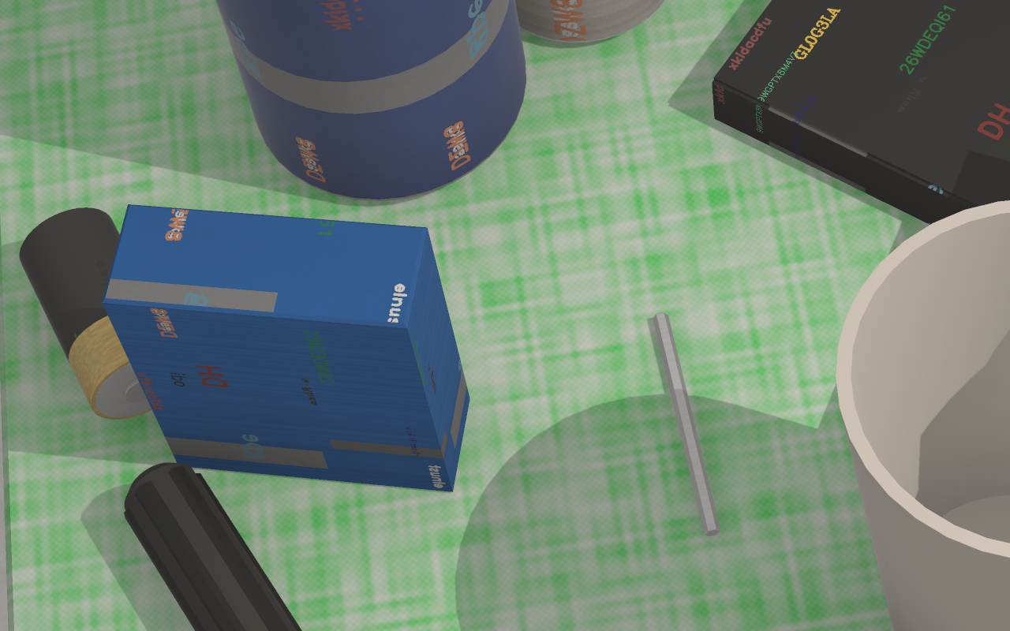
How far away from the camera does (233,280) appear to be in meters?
0.599

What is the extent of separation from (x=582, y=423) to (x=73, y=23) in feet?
0.637

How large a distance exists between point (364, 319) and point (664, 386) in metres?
0.107

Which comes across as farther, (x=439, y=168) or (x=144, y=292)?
(x=439, y=168)

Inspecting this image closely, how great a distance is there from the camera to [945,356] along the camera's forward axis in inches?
23.12

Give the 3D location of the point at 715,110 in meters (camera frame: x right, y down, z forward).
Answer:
(0.055, -0.054, 0.703)

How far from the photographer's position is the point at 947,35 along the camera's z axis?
69.1 cm

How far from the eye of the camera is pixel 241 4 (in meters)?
0.641

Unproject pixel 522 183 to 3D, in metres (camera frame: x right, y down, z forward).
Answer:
(0.005, -0.035, 0.703)

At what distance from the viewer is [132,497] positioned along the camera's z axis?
64.9cm

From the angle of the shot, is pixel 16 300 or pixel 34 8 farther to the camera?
pixel 34 8

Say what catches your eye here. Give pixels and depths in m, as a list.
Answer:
- battery [76, 309]: 0.669 m

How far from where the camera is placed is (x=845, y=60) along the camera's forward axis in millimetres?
690

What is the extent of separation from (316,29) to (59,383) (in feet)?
0.400

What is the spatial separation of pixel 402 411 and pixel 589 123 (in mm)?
122

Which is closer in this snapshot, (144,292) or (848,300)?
(144,292)

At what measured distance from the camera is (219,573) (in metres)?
0.633

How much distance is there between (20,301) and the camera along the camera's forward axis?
27.62 inches
